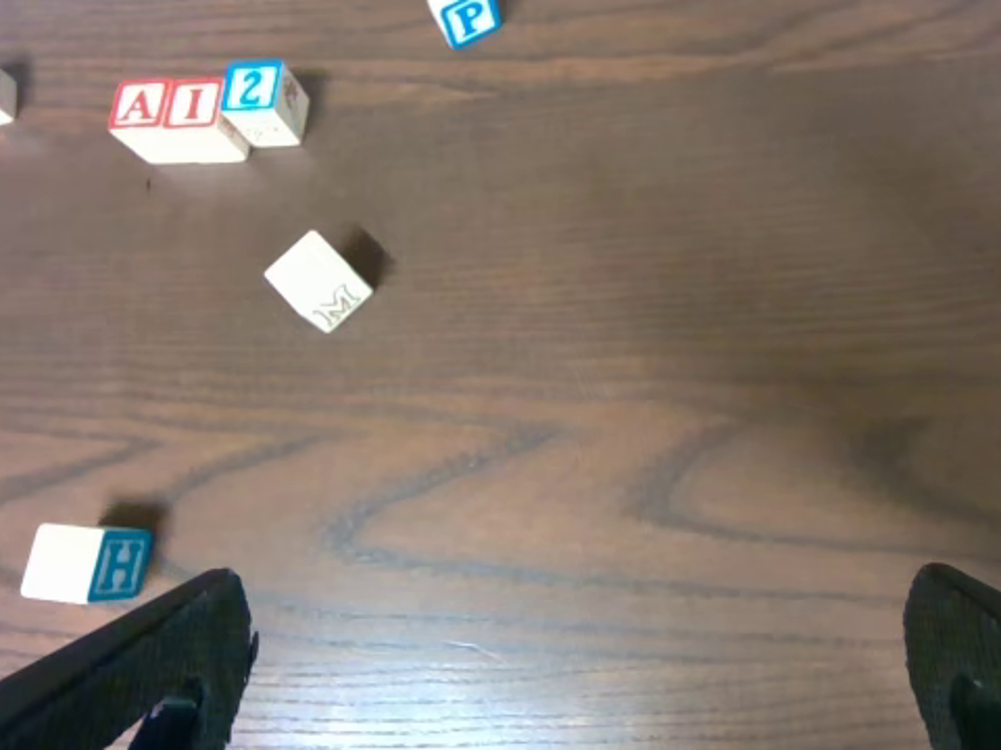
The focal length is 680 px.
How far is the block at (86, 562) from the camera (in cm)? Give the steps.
True span: about 3.1 cm
Edge pixels: (83, 604), (89, 527)
Span in the image = sqrt((89 - 83)^2 + (604 - 527)^2) = 77 px
Distance from the camera = focal length * true span / span in the image = 680 * 3.1 / 77 = 27.4 cm
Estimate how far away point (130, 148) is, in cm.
37.4
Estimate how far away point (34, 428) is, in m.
0.334
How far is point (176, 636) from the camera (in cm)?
8.1
